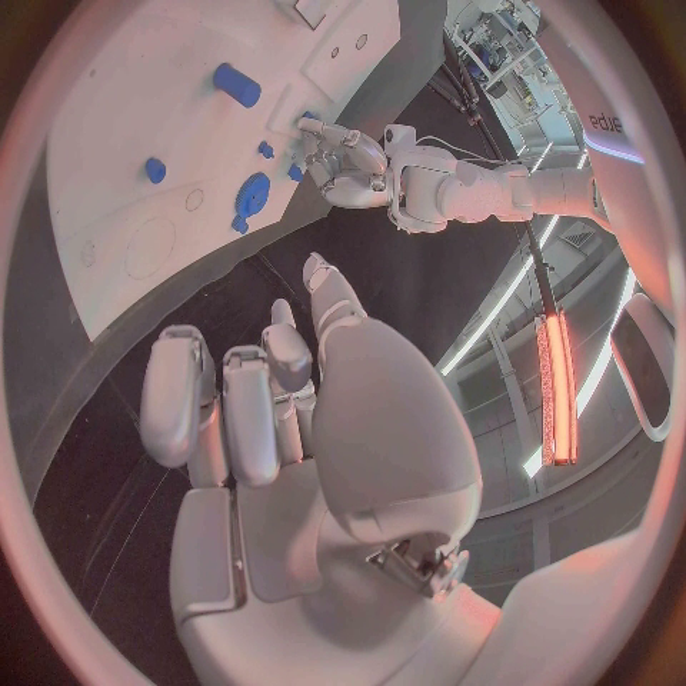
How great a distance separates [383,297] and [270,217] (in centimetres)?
93.9

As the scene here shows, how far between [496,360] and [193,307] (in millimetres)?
3424

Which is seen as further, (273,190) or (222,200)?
(273,190)

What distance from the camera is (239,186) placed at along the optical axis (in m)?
0.21

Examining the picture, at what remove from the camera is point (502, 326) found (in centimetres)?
240.1

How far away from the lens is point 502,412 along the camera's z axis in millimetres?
2125

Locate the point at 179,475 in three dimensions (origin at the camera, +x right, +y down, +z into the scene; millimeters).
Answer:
(-524, 353, 454)

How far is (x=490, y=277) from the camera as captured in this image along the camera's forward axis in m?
1.09

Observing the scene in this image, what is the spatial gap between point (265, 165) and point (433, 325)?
1284 millimetres

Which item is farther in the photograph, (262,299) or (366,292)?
(366,292)

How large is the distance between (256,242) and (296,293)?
1.873 feet

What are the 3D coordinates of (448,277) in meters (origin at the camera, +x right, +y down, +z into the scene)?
(0.731, -0.343, 1.115)

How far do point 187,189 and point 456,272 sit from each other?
1.37m

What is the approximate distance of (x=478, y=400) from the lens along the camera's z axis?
235.7 centimetres

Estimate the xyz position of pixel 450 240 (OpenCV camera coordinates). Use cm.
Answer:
(72.2, -51.9, 102.9)

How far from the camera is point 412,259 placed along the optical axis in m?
1.09

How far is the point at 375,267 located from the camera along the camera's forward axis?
1.12m

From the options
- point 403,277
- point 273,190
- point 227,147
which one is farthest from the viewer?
point 403,277

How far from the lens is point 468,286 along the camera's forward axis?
1124 millimetres

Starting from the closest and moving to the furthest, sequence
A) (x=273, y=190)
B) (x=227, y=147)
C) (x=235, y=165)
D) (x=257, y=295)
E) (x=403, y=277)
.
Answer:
(x=227, y=147) → (x=235, y=165) → (x=273, y=190) → (x=257, y=295) → (x=403, y=277)

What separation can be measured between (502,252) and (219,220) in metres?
1.62

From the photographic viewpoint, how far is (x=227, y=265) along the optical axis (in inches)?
13.16

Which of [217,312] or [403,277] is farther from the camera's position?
[403,277]
